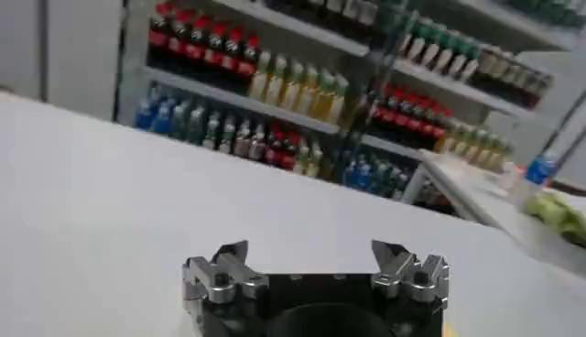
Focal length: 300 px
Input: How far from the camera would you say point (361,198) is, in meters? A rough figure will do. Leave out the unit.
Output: 0.66
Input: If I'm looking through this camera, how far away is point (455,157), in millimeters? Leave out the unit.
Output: 1223
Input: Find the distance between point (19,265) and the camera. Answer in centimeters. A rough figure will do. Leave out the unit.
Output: 27
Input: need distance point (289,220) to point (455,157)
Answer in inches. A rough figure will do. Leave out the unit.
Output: 39
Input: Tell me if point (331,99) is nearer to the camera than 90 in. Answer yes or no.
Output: yes
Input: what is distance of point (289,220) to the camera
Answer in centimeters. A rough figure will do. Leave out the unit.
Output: 49
